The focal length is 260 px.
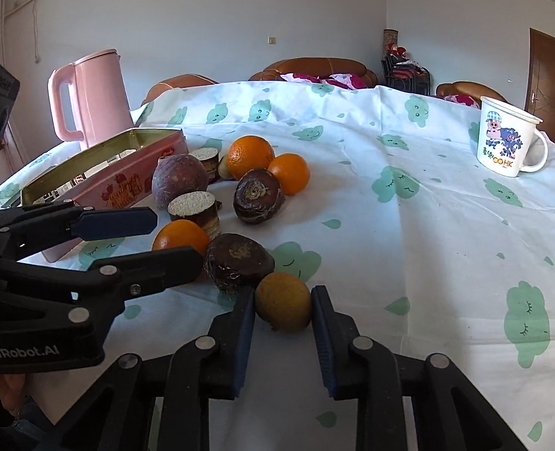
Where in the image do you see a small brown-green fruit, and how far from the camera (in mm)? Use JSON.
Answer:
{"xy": [283, 306], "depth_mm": 103}

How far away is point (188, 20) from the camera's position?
1841 millimetres

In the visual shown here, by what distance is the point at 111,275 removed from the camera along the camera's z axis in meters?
0.079

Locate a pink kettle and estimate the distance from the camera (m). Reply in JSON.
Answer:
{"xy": [88, 99], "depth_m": 0.373}

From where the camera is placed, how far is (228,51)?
2.261 meters

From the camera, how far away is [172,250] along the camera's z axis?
0.109 meters

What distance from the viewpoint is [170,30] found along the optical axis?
1.799 meters

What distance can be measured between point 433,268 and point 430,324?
0.043 meters

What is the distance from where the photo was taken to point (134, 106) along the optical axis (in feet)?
6.516

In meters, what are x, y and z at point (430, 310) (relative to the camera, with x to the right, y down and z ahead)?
(0.083, 0.046, 0.116)

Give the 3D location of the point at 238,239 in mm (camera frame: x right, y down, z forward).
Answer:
(-21, 7, 135)

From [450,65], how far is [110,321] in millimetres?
4609

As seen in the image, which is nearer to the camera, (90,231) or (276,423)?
(276,423)

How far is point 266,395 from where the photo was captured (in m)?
0.093

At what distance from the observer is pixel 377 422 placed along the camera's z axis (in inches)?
1.72

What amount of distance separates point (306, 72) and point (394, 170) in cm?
291.5

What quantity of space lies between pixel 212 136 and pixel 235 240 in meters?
0.307

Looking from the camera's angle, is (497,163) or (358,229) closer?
(358,229)

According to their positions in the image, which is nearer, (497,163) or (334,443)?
(334,443)
